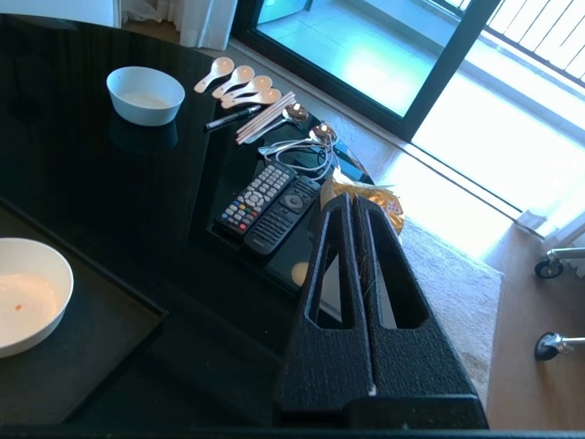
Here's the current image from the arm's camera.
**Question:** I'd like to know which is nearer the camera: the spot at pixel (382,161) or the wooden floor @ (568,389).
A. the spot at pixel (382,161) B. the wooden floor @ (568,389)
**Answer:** B

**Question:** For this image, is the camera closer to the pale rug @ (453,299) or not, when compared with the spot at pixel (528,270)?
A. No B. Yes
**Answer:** B

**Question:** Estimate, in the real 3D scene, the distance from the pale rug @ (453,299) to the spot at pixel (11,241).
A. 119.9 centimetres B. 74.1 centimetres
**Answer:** A

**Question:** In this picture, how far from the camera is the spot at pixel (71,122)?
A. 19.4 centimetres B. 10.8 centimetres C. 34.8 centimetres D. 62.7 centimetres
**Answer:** D

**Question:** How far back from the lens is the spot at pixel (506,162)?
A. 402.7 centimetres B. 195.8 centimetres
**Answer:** B

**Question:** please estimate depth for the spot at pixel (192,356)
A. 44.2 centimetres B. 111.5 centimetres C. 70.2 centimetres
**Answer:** A

